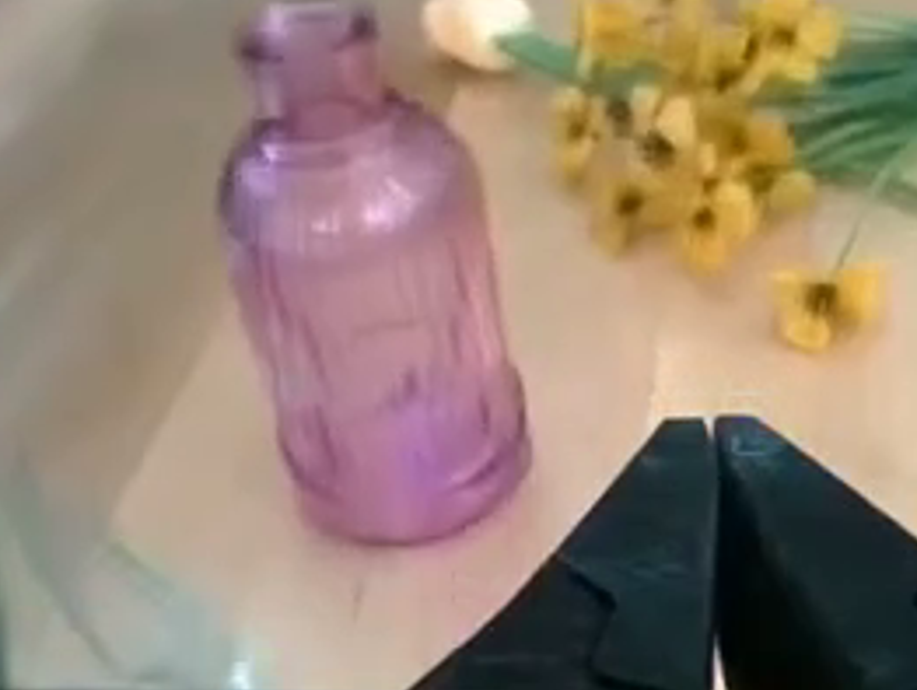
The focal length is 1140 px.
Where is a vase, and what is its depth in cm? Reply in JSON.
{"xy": [348, 180], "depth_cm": 23.8}
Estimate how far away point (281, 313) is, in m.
0.25
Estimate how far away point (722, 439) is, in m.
0.10
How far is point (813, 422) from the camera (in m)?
0.31
